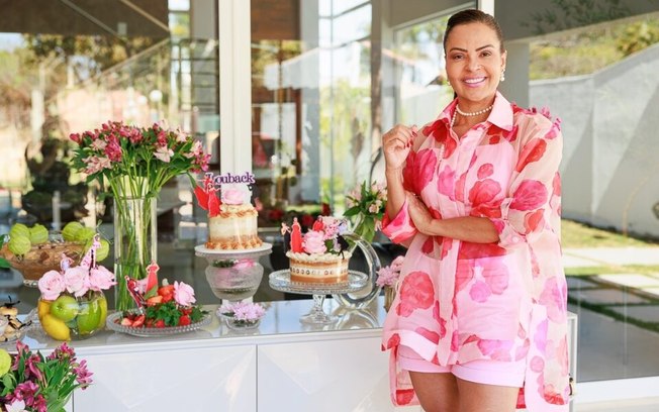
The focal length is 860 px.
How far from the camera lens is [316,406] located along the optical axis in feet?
8.82

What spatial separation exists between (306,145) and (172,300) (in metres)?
2.66

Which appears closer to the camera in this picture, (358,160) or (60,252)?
(60,252)

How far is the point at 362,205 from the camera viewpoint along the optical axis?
10.6 feet

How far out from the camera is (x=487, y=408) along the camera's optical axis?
6.75 feet

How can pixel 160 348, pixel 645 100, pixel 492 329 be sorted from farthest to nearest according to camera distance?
pixel 645 100
pixel 160 348
pixel 492 329

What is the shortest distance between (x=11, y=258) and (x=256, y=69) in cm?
240

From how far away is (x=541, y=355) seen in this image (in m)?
2.15

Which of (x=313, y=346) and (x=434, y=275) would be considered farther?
(x=313, y=346)

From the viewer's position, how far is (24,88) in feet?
20.1

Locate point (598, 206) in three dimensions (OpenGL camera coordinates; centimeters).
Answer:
(156, 0, -494)

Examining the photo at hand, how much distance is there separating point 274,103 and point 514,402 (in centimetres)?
325

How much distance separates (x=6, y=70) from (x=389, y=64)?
8.98 ft

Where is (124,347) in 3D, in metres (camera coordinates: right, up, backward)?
(-0.60, -0.41, -2.50)

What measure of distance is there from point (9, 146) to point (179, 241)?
5.78 feet

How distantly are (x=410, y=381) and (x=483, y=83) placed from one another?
0.85 meters

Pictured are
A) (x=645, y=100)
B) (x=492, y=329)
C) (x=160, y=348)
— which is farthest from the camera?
(x=645, y=100)

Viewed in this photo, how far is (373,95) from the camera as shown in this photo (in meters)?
5.50

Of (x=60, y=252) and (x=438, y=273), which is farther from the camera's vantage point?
(x=60, y=252)

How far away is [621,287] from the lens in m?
5.01

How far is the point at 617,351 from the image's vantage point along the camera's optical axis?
4.89 meters

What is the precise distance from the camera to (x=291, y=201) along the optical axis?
5.14 meters

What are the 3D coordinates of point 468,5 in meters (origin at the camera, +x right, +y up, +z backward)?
(0.73, 1.05, -4.49)
